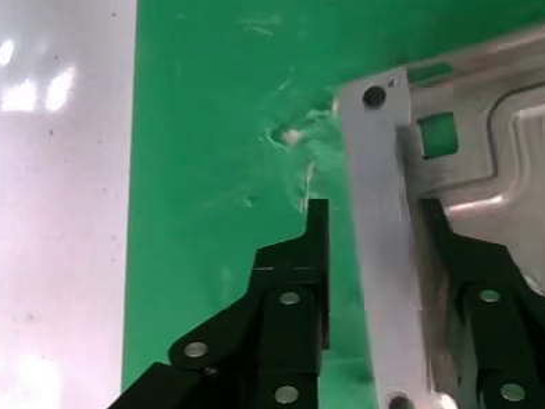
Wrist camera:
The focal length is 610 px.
Taking depth into account, the surface at (42, 391) and the surface at (66, 209) are 118 mm apart.
Taking depth into account, the surface at (363, 34) and the surface at (305, 111) are 42 mm apart.
The surface at (17, 393) appears at a camera distance of 414 mm.
